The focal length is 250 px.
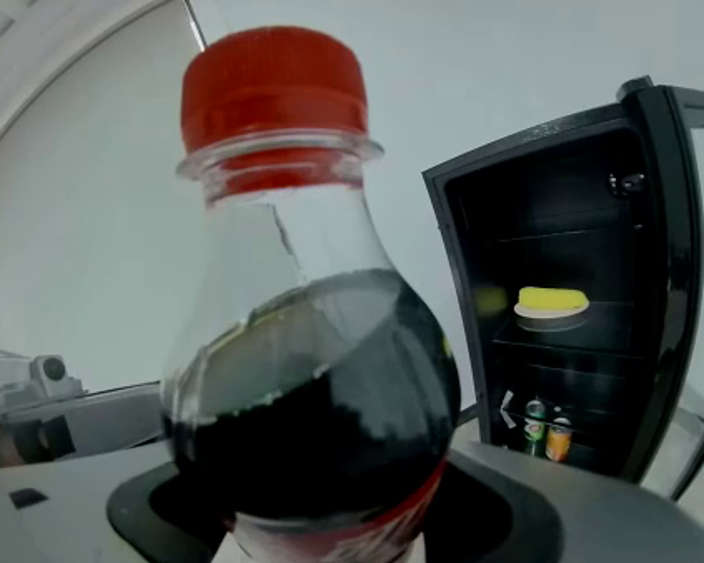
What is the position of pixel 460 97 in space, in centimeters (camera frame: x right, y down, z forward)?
(41.8, -70.8, 83.6)

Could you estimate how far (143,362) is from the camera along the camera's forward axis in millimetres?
733

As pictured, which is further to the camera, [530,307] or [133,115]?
[133,115]

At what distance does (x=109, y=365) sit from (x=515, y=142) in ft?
4.383

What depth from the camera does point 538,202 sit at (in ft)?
1.852

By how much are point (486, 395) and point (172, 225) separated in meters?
1.078

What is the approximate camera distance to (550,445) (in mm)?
512

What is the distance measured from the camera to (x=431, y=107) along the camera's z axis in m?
0.825

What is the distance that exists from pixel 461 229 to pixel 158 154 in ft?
3.240

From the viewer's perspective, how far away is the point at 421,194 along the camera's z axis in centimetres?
85.9

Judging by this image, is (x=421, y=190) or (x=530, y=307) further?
(x=421, y=190)

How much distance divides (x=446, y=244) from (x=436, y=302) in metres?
0.478

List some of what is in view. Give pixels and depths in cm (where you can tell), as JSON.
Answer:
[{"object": "cola bottle", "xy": [307, 388]}, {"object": "plate", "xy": [551, 313], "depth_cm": 50.2}]

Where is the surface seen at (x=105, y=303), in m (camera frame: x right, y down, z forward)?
(-0.898, 0.058, 0.678)

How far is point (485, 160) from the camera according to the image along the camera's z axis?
36.9cm

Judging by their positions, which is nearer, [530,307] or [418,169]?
[530,307]

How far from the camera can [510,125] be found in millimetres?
854

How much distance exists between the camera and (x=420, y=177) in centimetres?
84.9
